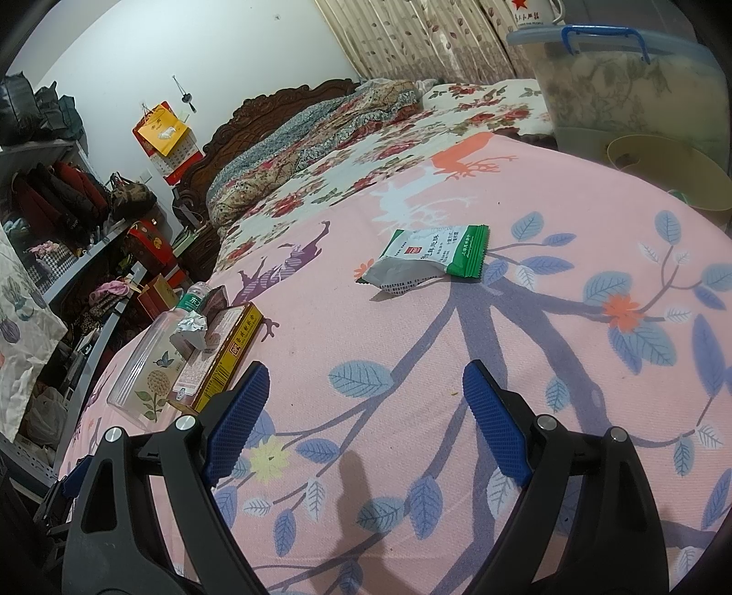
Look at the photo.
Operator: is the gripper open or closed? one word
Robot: Open
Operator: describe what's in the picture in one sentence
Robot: A gripper's two fingers reach over a pink cloth printed with branches and leaves, with a small packet, a box and a clear container on it, and a bed and cluttered shelves behind.
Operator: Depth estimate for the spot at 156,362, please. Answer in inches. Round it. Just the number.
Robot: 9
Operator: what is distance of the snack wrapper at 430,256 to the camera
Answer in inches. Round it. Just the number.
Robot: 8
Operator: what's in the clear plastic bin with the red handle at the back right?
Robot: The bin's handle is blue, not red; contents unclear.
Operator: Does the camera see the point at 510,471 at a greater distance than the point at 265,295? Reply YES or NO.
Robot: NO.
